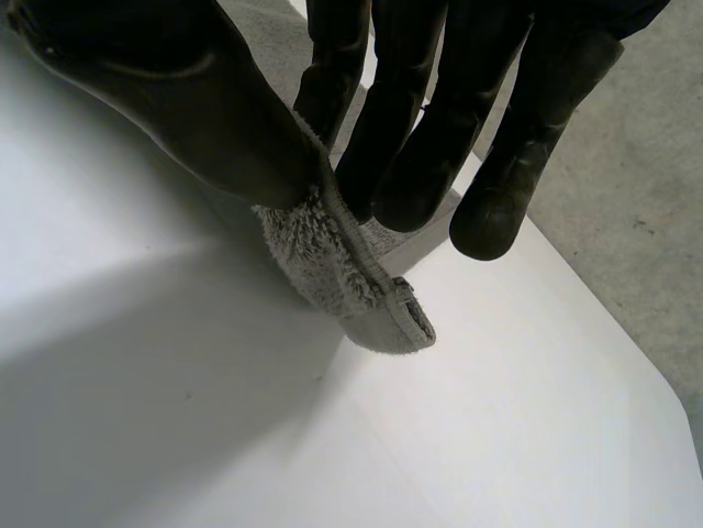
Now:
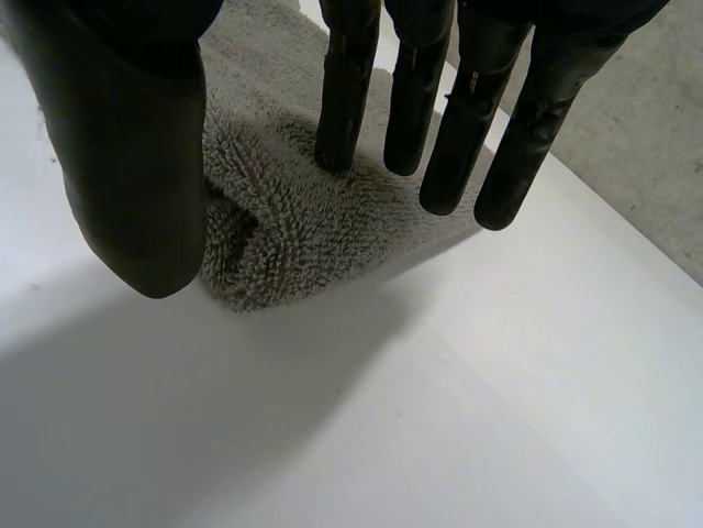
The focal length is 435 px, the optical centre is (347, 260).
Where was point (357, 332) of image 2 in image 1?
[226, 344]
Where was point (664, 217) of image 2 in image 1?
[601, 266]
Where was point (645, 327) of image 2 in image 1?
[550, 369]
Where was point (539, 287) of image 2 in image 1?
[444, 320]
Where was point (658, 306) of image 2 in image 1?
[572, 350]
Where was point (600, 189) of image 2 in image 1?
[547, 232]
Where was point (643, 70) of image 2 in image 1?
[595, 126]
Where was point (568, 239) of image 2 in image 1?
[494, 276]
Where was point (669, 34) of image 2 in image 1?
[620, 96]
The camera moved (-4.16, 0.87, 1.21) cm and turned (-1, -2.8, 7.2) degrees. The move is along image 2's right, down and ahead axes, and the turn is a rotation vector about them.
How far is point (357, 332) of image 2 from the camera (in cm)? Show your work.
Same point in image 1: (226, 344)
Lens distortion: small
Corrected for the turn = (226, 344) rotated by (1, 2.8, -7.2) degrees = (260, 348)
Disparity in x = 260 - 357 = -97 px
Pixels from centre = 260 - 347 = -87 px
Depth = (focal length × move right - pixels from centre × move ahead) / disparity = (435 × (-4.16) - (-87) × 1.21) / (-97) = (-1809.6 - (-105.27)) / (-97) = -1704.33 / (-97) = 17.6 cm
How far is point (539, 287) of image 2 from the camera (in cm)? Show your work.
Same point in image 1: (444, 320)
Lens distortion: small
Corrected for the turn = (444, 320) rotated by (1, 2.8, -7.2) degrees = (473, 299)
Disparity in x = 473 - 539 = -66 px
Pixels from centre = 473 - 347 = 126 px
Depth = (focal length × move right - pixels from centre × move ahead) / disparity = (435 × (-4.16) - 126 × 1.21) / (-66) = (-1809.6 - 152.46) / (-66) = -1962.06 / (-66) = 29.7 cm
